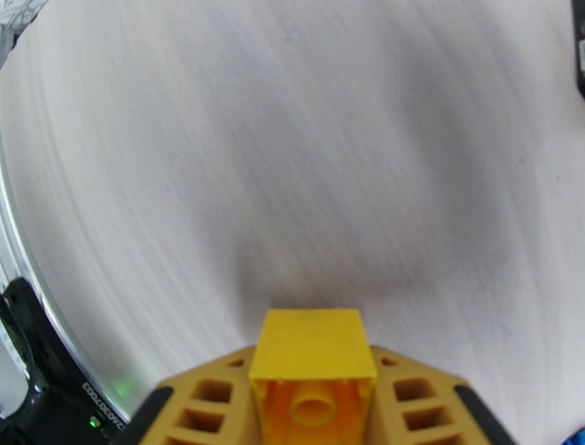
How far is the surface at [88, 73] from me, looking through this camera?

99mm

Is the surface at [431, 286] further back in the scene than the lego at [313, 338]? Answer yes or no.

yes

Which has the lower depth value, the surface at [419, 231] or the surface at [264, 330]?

the surface at [264, 330]

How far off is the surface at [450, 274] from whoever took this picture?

110mm

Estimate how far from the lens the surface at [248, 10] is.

97mm

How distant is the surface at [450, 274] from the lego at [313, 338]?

63mm

